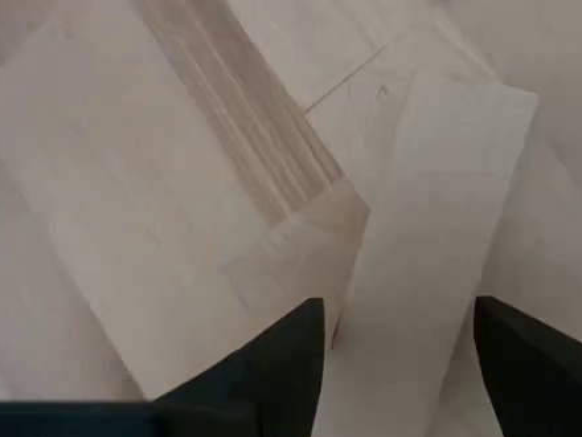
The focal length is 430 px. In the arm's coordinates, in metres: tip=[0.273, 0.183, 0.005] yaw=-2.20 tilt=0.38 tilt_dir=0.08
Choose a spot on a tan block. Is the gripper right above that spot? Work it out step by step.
Tan block: pixel (427, 266)
Spot straight below the gripper: (399, 309)
Offset right in the image ≈ 0.007 m
Offset up in the image ≈ 0.011 m
Image right, in the arm's axes = (cos(yaw), sin(yaw)) = (cos(-2.20), sin(-2.20)) = (-0.589, -0.808)
Image up, in the arm's axes = (-sin(yaw), cos(yaw)) = (0.808, -0.589)
Move = offset right × image right + offset up × image up = 0.007 × (-0.589, -0.808) + 0.011 × (0.808, -0.589) = (0.005, -0.012) m
New position = tip + move = (0.273, 0.183) + (0.005, -0.012) = (0.278, 0.171) m
Length of the move = √(0.005² + (-0.012)²) = 0.013 m
Lined up (within 0.02 m)? 0.013 < 0.02, so yes
